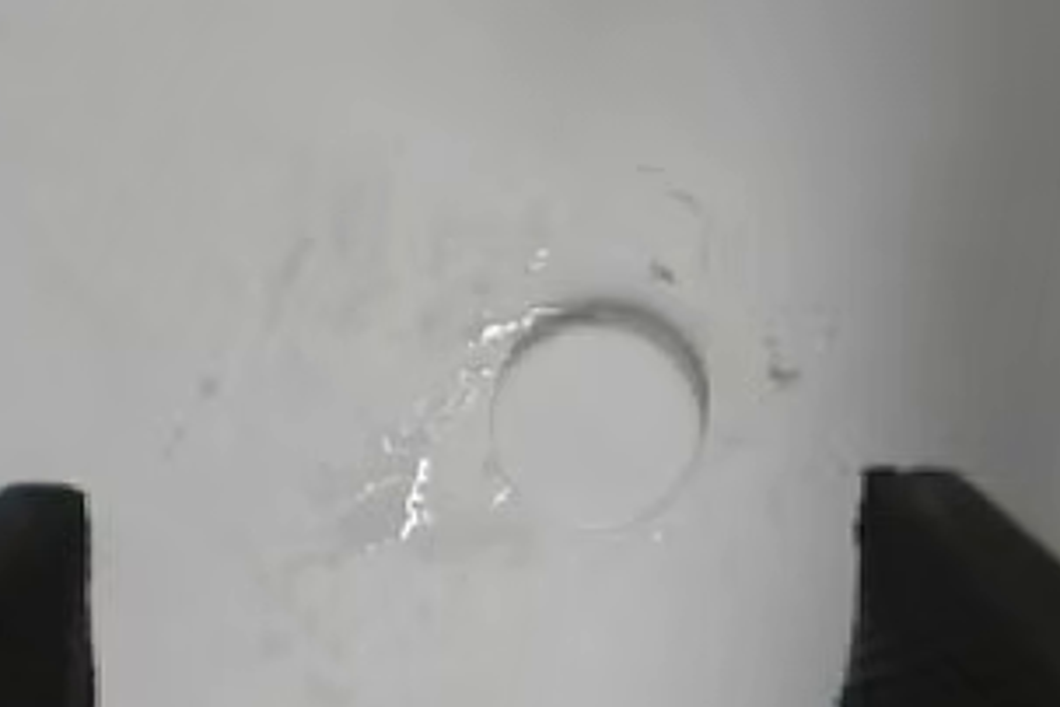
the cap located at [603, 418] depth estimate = 0.318 m
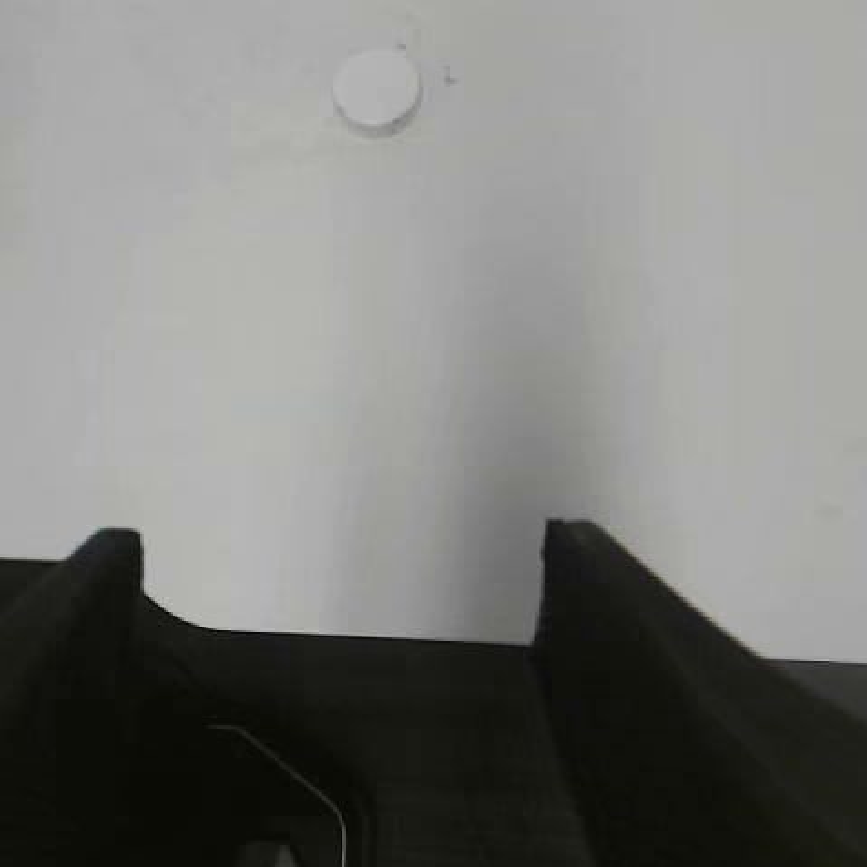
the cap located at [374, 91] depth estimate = 0.413 m
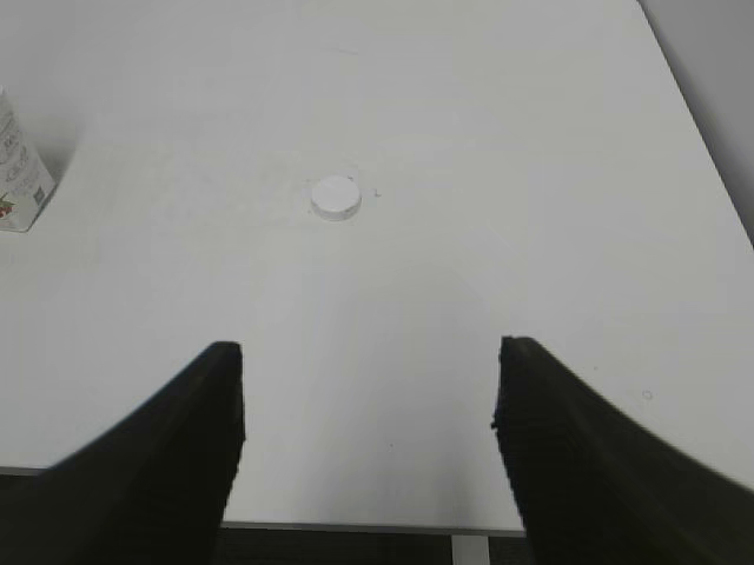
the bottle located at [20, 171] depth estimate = 0.406 m
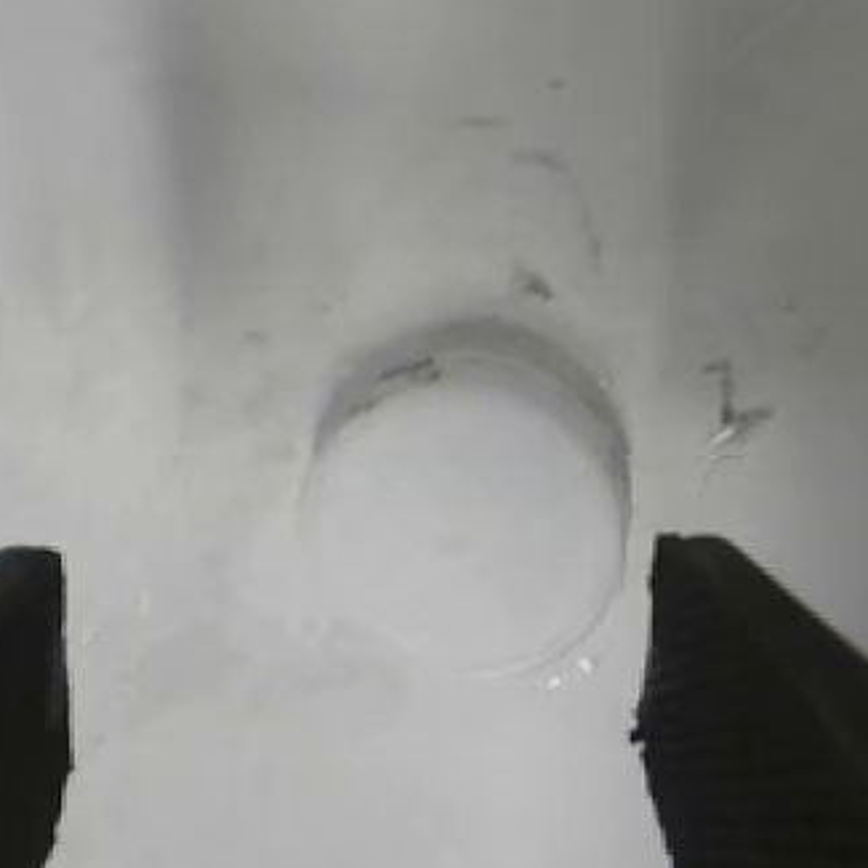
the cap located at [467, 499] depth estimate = 0.152 m
